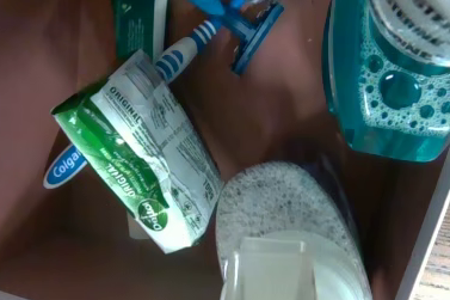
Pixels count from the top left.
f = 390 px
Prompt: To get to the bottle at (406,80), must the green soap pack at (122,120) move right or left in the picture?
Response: right

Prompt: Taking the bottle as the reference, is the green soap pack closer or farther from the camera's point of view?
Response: farther

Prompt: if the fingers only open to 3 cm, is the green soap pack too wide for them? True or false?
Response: true

